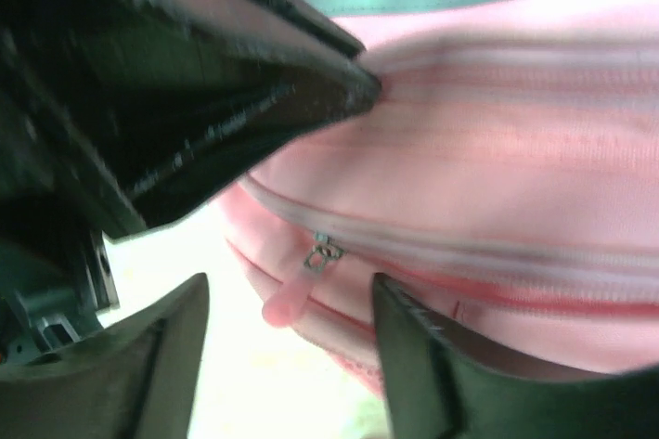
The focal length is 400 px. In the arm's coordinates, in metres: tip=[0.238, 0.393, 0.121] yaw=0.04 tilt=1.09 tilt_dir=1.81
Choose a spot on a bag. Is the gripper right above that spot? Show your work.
Bag: pixel (499, 190)
Spot straight below the gripper: (302, 282)
Error right in the picture ≈ 0.071 m
Error up in the picture ≈ 0.025 m
Picture right, in the arm's axes = (cos(yaw), sin(yaw)) = (cos(0.04), sin(0.04)) = (0.999, 0.040)
Picture up, in the arm's axes = (-sin(yaw), cos(yaw)) = (-0.040, 0.999)
Move = error right × picture right + error up × picture up = 0.071 × (0.999, 0.040) + 0.025 × (-0.040, 0.999) = (0.070, 0.028) m
New position = tip + move = (0.238, 0.393) + (0.070, 0.028) = (0.308, 0.421) m
Length of the move = √(0.070² + 0.028²) = 0.075 m
Lined up (within 0.02 m)? 0.075 ≥ 0.02, so no
